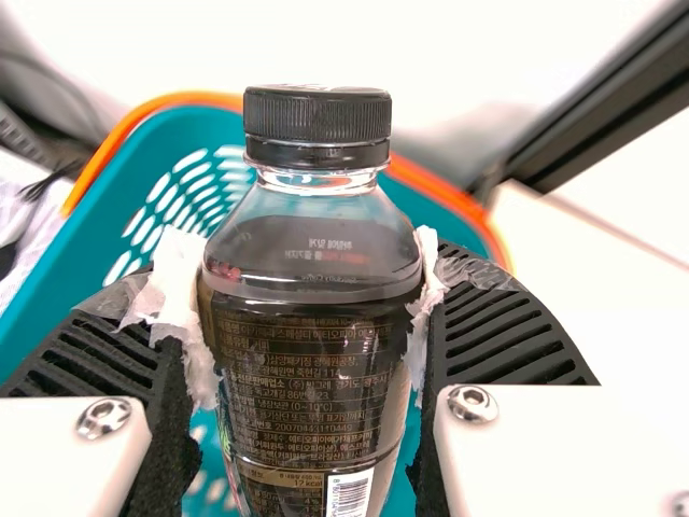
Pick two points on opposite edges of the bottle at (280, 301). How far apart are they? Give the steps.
Actual size ≈ 5.0 cm
Edges: (199, 301), (412, 301)
Size in the image = 412 − 199 = 213 px
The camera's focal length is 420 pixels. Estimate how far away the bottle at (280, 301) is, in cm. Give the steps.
Depth = focal length × actual size ÷ size in the image = 420 × 5.0 ÷ 213 = 9.9 cm
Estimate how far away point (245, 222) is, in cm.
10.1
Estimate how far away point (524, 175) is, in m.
0.35
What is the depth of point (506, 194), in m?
0.35
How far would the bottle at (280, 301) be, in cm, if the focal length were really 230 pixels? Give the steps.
Depth = focal length × actual size ÷ size in the image = 230 × 5.0 ÷ 213 = 5.4 cm
